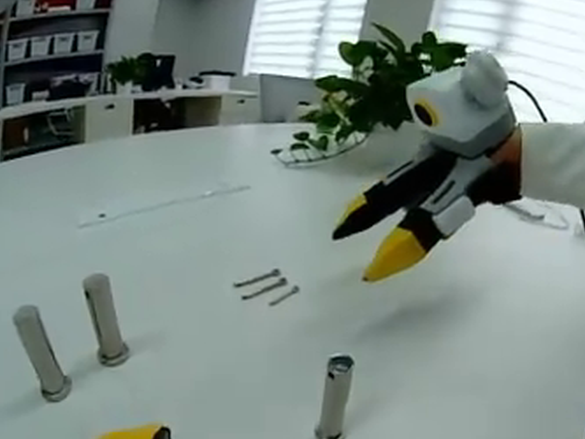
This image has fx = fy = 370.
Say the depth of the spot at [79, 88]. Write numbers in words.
Two hundred ninety-nine centimetres.
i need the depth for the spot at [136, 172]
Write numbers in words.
Sixty-eight centimetres.
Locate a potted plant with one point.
[375, 88]
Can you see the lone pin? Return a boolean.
True
